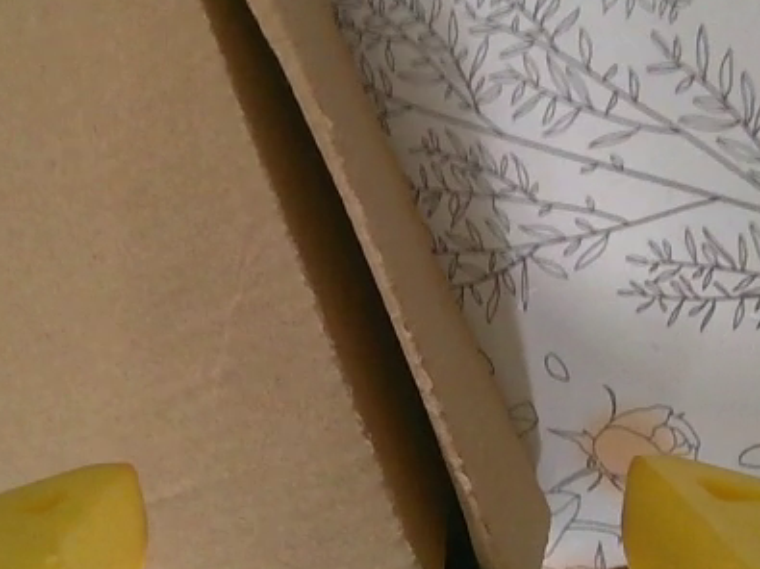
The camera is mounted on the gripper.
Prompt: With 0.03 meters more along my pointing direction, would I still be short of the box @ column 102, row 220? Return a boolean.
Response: true

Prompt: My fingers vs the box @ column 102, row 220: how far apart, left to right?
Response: left by 0.051 meters

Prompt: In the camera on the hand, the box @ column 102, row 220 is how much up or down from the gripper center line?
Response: up by 0.011 meters

